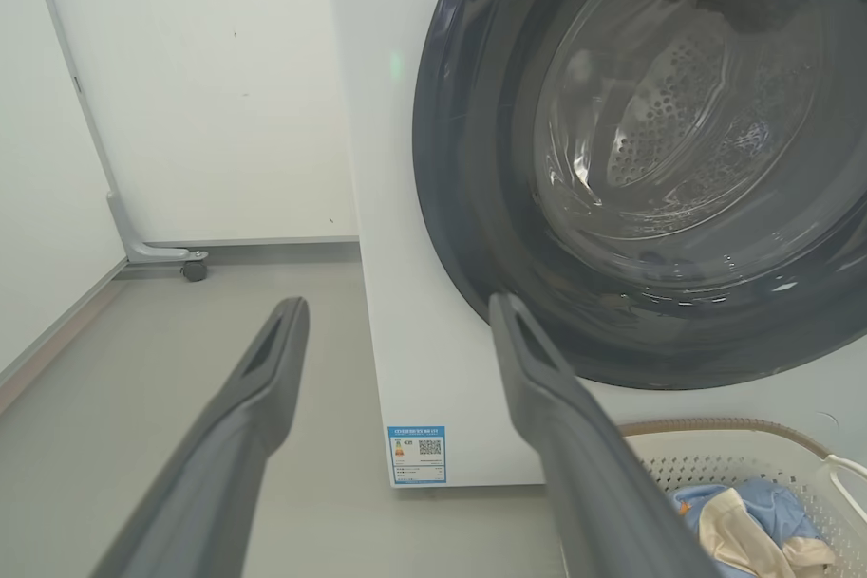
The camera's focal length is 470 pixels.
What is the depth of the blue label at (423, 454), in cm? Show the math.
True span ≈ 6.2 cm
Endpoints: (390, 456), (444, 454)
Apparent span = sqrt((444 - 390)^2 + (456 - 454)^2) = 54 px
Distance from the camera = focal length * true span / apparent span = 470 * 6.2 / 54 = 54.0 cm
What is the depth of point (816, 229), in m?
0.356
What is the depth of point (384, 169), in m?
0.361
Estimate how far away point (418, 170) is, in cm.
33.5
